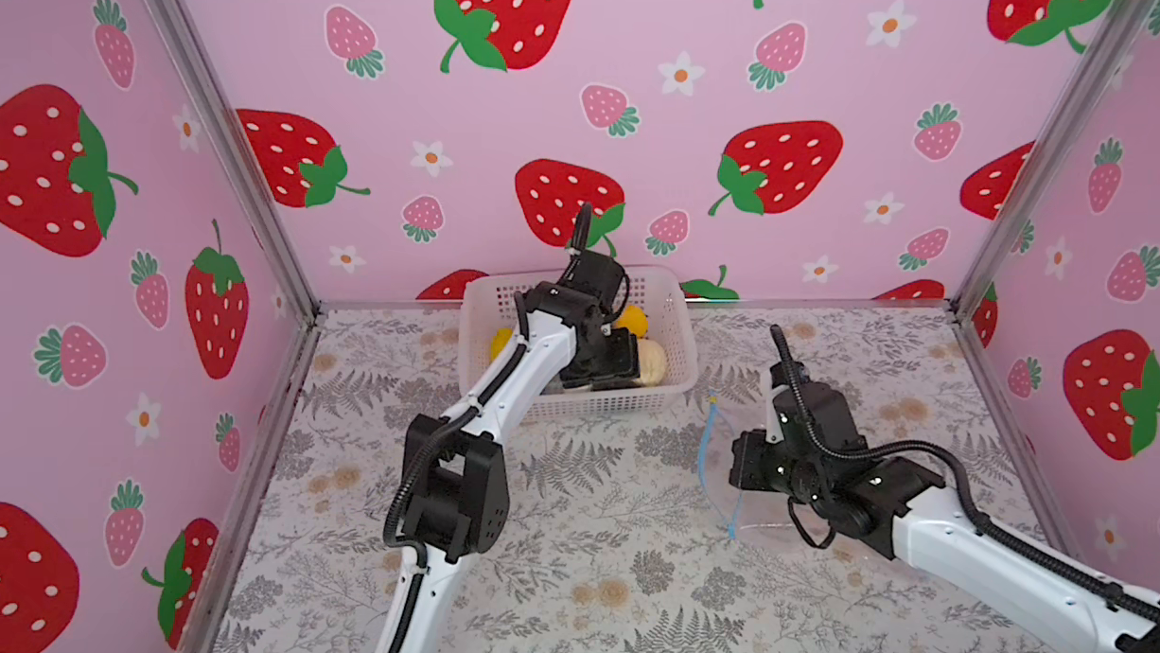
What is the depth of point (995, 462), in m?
1.037
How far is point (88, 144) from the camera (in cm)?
74.2
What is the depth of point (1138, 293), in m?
0.871
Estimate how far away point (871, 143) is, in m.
1.046
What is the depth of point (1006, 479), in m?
1.019
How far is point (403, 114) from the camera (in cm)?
100.2
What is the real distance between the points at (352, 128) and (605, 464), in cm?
62.1
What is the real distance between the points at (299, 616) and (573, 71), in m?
0.814
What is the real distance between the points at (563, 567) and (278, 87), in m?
0.779
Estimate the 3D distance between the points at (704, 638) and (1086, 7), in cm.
94.5
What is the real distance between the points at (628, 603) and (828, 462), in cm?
38.1
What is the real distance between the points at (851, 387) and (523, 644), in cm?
64.7
